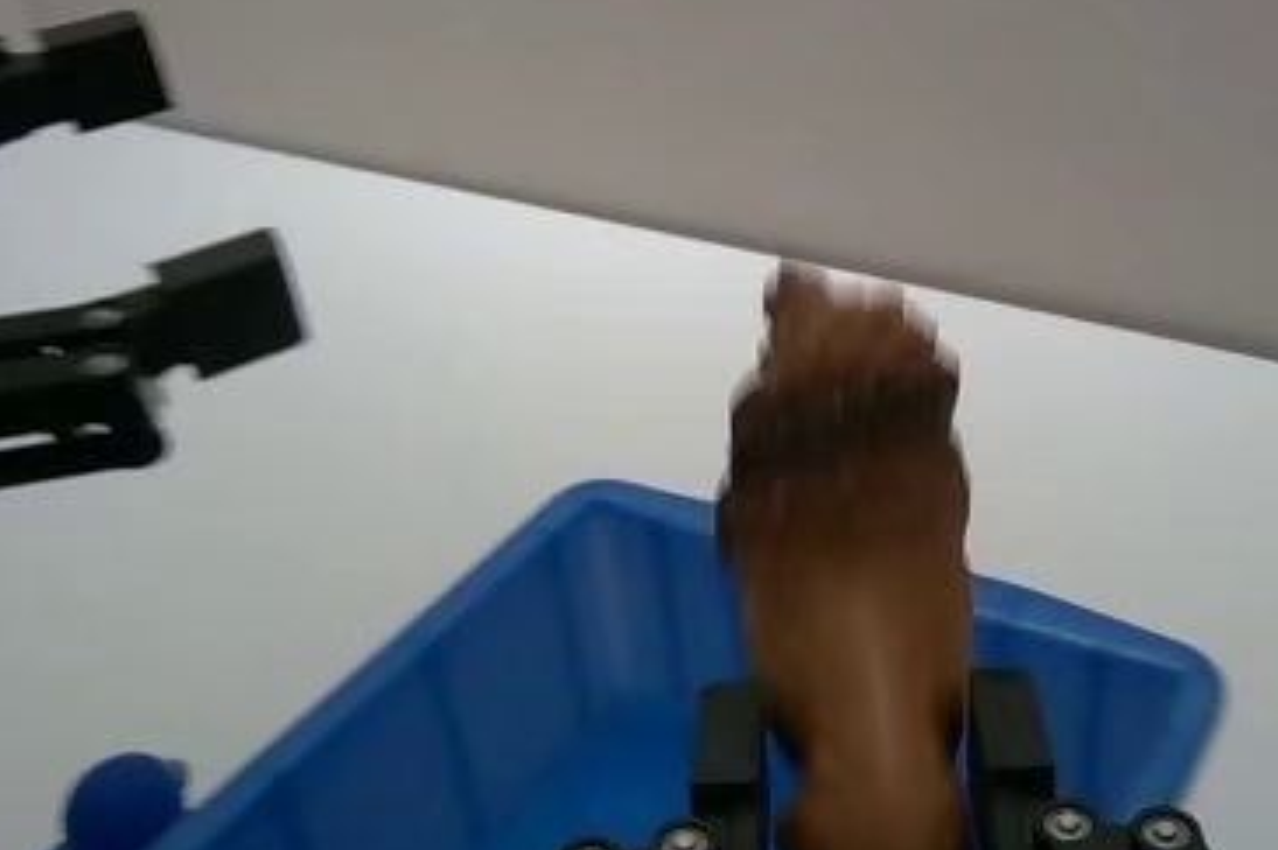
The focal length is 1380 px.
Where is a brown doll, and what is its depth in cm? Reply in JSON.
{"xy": [856, 547], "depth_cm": 16.7}
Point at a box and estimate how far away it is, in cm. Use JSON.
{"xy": [481, 718], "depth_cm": 34.6}
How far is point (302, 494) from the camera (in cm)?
50.3
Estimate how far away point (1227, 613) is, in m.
0.427
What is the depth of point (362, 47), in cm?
72.6
